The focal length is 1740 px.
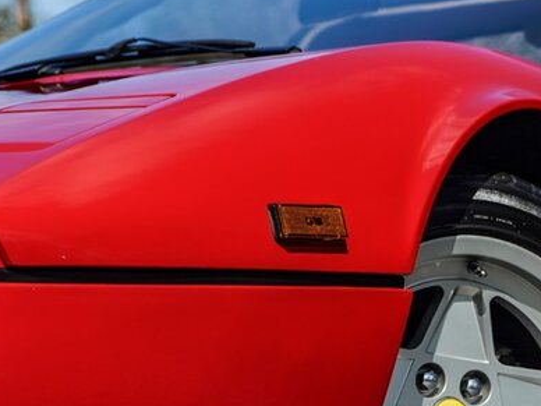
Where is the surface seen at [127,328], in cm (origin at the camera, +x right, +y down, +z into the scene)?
(-18, 16, 223)

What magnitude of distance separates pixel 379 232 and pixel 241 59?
597 mm

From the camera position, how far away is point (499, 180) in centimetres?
273

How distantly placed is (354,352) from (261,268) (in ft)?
0.67

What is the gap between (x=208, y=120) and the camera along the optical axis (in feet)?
7.89

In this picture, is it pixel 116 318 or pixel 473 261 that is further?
pixel 473 261

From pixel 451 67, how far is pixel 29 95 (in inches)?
27.6

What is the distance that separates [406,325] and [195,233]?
52cm

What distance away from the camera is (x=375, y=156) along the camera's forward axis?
2.51 m

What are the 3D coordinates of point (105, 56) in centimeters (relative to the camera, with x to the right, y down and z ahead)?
(-32, -28, 336)

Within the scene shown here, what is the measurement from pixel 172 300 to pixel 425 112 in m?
0.56

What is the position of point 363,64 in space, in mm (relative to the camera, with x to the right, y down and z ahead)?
(140, -209, 2637)

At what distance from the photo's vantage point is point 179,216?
2300 mm

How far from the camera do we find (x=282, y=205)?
2.39 metres

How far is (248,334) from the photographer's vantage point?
233 cm

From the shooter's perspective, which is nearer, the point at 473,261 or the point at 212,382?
the point at 212,382

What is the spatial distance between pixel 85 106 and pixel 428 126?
507mm

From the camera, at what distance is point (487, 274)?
9.04 ft

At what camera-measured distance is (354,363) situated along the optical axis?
245cm

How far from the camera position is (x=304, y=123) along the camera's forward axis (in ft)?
8.11
